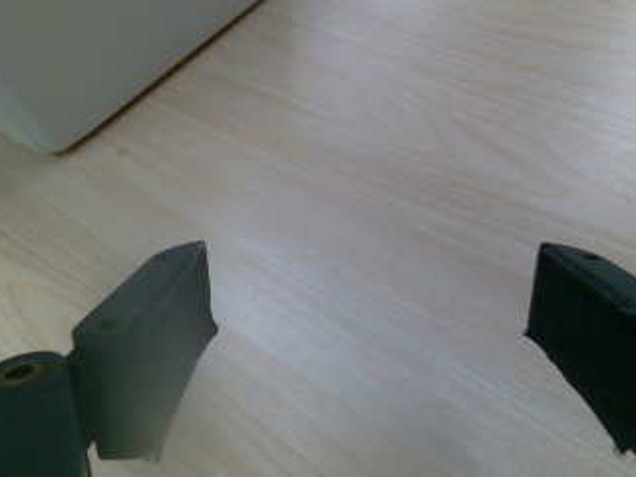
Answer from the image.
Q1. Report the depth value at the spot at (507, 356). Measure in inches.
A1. 6.1 in.

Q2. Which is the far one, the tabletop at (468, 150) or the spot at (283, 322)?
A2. The tabletop at (468, 150).

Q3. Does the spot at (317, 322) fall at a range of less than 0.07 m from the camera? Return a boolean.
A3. False

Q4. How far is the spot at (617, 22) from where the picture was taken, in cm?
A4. 25.0 cm.

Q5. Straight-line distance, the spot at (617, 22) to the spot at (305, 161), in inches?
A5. 8.2 in.

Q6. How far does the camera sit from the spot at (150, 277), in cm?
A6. 8.3 cm.

